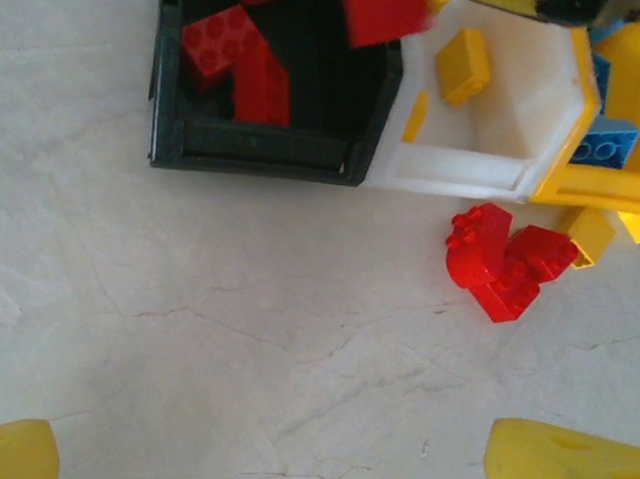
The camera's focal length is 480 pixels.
[request] Would the yellow brick near <465, 65> go between two walls 20 millimetres apart? Write 1 for yes and 0 for no.
[reply] 0
[request] what depth is the blue brick near <605, 146> at
[mm]
[reply] 329
